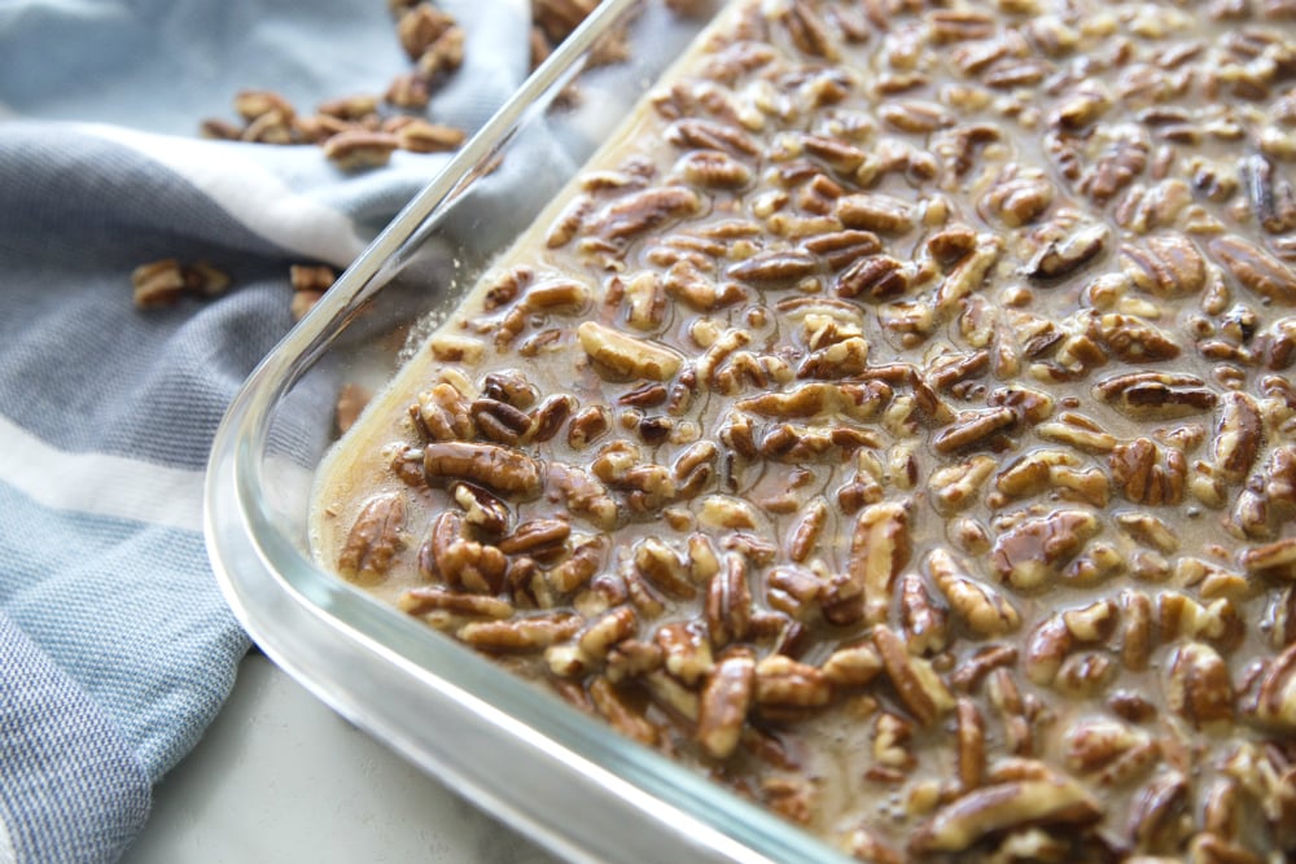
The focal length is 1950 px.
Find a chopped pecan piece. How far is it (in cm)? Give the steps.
Location: (1006, 812)
Edge pixels: (914, 834), (1091, 795)
Size in the image = √((1091 − 914)² + (834 − 795)²) = 181 px
Real size ≈ 2.4 cm
Distance = focal length × real size / size in the image = 1950 × 2.4 / 181 = 25.9 cm
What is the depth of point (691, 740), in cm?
27.4
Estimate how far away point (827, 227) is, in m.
0.338
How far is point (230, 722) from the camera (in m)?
0.318
